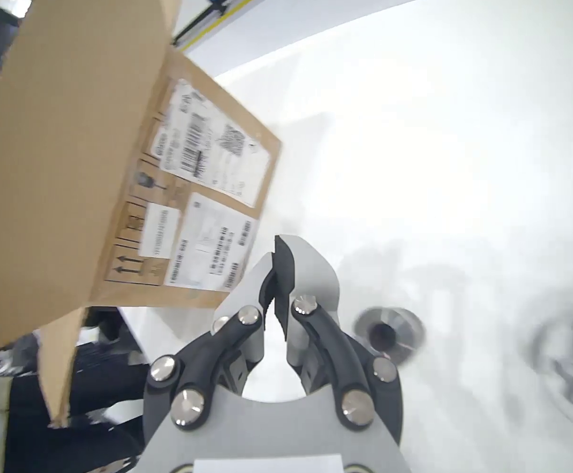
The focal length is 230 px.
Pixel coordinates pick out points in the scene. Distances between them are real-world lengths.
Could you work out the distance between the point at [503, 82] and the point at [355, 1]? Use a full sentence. Going straight from the point at [503, 82] to the point at [355, 1] covers 160.3 cm.
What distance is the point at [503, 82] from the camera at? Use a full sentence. The distance from the camera to the point at [503, 82] is 16.5 cm.
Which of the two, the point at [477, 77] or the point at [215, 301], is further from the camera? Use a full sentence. Looking at the point at [477, 77] and the point at [215, 301], the one further back is the point at [215, 301].
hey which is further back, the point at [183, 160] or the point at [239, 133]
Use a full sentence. Between the point at [183, 160] and the point at [239, 133], the greater distance from the camera belongs to the point at [239, 133].
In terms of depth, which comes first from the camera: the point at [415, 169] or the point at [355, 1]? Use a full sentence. In the depth comparison of the point at [415, 169] and the point at [355, 1], the closer one is the point at [415, 169].
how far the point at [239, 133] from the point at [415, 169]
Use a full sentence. The real-world distance between the point at [239, 133] and the point at [415, 169] is approximately 18.8 cm.
